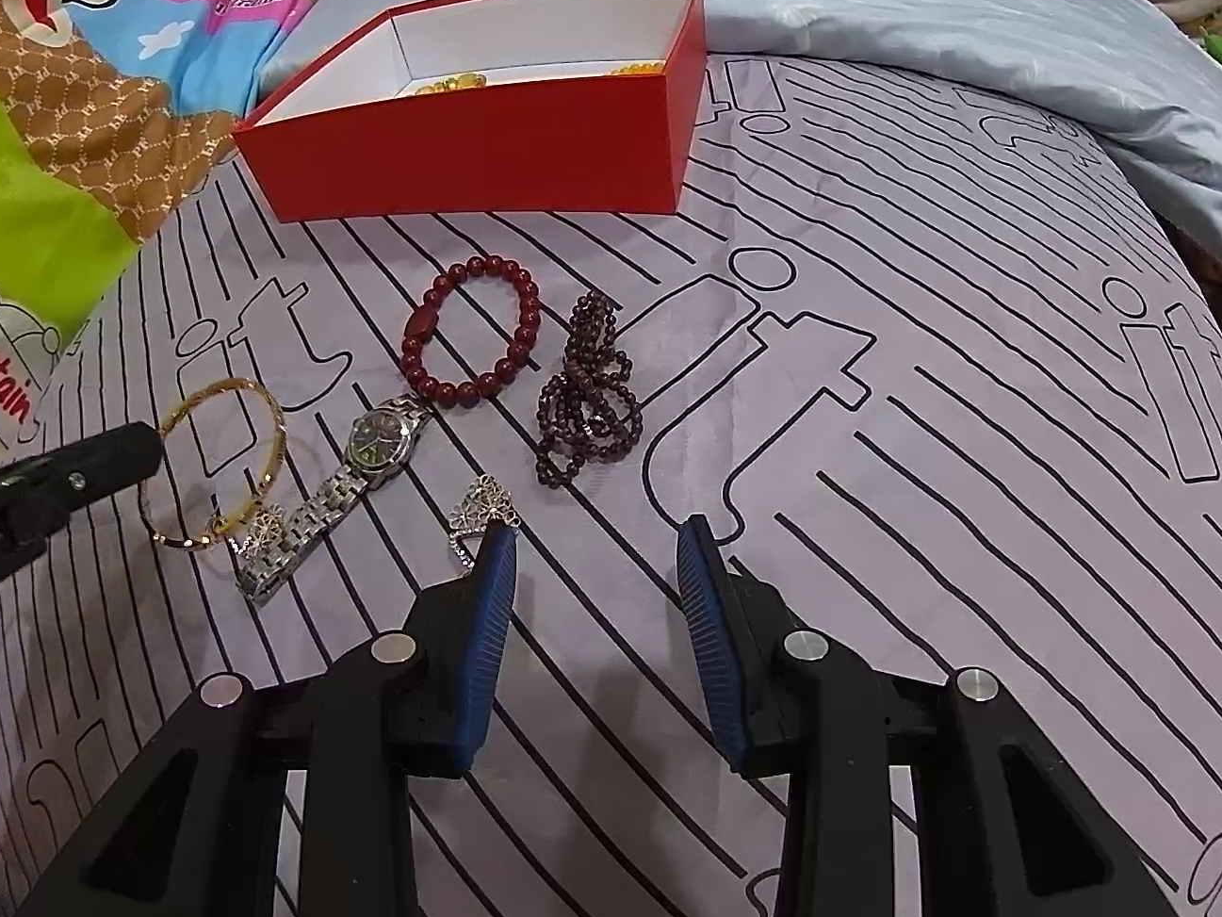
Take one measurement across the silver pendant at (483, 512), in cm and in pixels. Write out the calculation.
Real size: about 2.3 cm
Opposite edges: (451, 540), (508, 492)
Size in the image = sqrt((508 - 451)^2 + (540 - 492)^2) = 75 px
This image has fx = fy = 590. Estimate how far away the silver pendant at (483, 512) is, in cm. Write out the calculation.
Distance = focal length * real size / size in the image = 590 * 2.3 / 75 = 18.1 cm
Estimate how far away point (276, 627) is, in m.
0.16
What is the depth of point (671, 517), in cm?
16.5
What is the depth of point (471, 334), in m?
0.22
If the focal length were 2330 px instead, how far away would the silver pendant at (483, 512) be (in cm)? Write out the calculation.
Distance = focal length * real size / size in the image = 2330 * 2.3 / 75 = 71.5 cm
